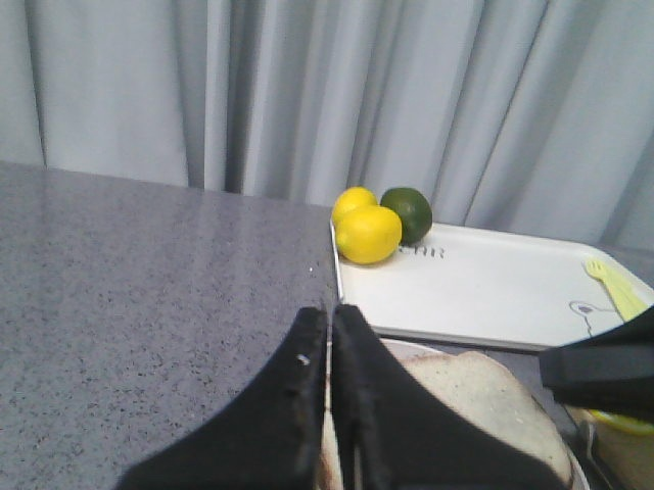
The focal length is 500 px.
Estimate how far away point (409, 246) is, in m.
0.627
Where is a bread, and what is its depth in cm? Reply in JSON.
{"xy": [480, 392], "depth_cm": 29.8}
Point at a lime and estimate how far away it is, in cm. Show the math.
Pixel: (408, 213)
Endpoints: (397, 188), (422, 237)
Size in pixels = sqrt((422 - 397)^2 + (237 - 188)^2) = 55 px
Real size: about 6.9 cm
Depth = focal length * real size / size in pixels = 500 * 6.9 / 55 = 62.7 cm
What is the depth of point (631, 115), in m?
0.714
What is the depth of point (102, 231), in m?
0.545
